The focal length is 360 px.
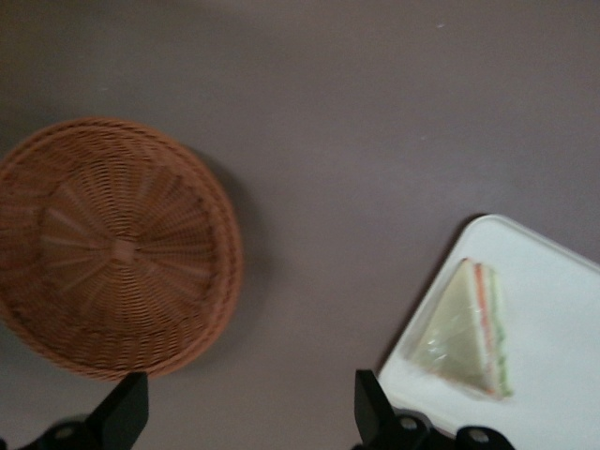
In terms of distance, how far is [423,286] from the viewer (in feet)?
1.45

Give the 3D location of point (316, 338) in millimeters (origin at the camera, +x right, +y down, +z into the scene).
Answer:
(17, 137, 455)

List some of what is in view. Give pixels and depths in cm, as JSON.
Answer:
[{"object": "tray", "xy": [553, 375], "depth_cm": 45.2}]

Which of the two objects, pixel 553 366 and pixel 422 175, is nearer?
pixel 422 175

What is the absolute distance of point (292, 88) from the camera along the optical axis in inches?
16.18

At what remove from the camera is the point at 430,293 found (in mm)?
437

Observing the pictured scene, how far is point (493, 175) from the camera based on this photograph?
418mm

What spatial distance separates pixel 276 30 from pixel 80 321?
414 millimetres

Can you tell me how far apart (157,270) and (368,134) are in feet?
0.97

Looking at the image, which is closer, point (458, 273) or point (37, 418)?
point (458, 273)

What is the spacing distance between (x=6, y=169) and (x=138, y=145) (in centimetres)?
13.8

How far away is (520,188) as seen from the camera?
419 mm

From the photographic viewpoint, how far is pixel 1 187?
0.39 m

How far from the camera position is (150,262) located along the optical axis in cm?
43.3

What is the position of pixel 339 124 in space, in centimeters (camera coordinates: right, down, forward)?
(4.2, -12.0, 41.5)

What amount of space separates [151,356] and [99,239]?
0.15 metres

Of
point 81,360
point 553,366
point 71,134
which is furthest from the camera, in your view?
point 553,366

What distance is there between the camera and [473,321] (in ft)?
1.43
